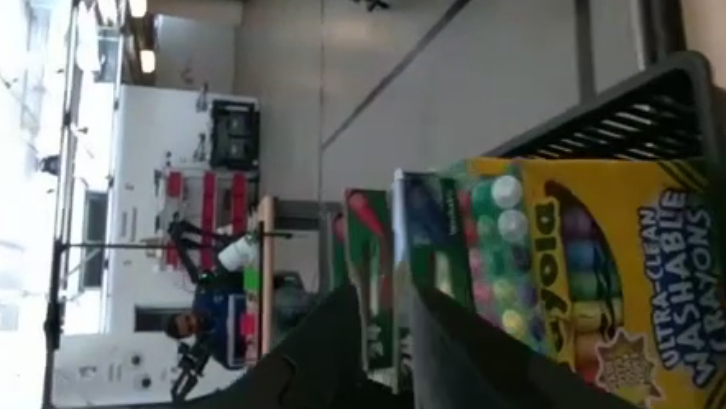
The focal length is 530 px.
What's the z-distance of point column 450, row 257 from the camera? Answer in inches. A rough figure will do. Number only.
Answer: 6
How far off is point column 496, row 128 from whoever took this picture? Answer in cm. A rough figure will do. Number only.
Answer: 222
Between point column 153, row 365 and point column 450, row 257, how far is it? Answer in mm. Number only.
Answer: 4599
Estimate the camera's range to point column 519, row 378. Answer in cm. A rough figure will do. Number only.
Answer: 7
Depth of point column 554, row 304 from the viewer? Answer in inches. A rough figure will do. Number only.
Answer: 5
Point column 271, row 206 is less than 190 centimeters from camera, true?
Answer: no
